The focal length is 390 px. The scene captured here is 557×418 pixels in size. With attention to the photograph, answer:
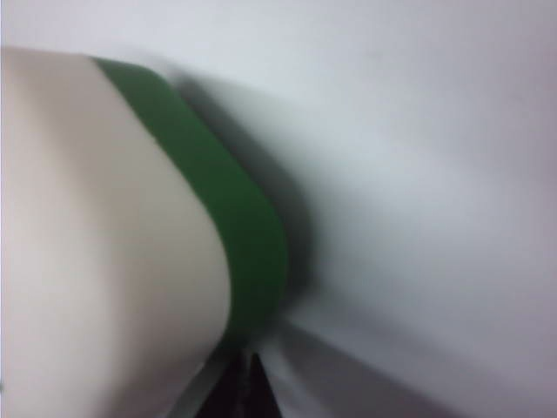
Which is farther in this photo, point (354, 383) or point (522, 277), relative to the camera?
point (354, 383)

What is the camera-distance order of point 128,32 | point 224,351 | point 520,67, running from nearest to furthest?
point 520,67 < point 224,351 < point 128,32

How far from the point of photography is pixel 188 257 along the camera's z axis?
79 mm

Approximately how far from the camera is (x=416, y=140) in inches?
3.29

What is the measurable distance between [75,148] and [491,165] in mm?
80

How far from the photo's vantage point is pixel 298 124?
10.1cm

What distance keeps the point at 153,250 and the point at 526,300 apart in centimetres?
7.2

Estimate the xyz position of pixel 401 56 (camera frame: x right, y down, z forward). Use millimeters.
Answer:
(24, -31, 82)

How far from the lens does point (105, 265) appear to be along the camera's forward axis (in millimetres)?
71

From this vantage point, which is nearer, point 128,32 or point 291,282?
point 291,282

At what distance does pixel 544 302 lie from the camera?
74mm

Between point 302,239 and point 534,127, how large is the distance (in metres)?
0.06

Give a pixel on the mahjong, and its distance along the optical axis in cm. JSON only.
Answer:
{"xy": [113, 226], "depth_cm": 7.3}

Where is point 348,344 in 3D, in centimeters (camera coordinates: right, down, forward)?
(1.7, 3.5, 10.3)

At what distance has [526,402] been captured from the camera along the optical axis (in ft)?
0.26

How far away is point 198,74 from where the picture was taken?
119 mm

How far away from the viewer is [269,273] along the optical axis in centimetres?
9.5
